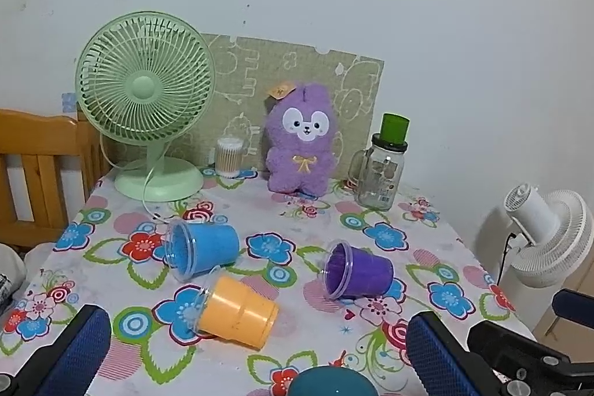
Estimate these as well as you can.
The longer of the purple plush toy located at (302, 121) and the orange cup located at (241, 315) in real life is the purple plush toy.
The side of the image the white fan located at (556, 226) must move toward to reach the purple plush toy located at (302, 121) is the left.
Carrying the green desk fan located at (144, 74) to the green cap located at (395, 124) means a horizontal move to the right in the frame.
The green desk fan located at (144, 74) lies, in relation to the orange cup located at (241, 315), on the left side of it in the image.
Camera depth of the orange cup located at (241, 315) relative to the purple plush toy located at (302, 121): closer.
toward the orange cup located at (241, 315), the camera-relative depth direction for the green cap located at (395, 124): closer
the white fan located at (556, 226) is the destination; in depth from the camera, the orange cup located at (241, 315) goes farther
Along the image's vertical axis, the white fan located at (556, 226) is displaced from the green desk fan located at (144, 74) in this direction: down.
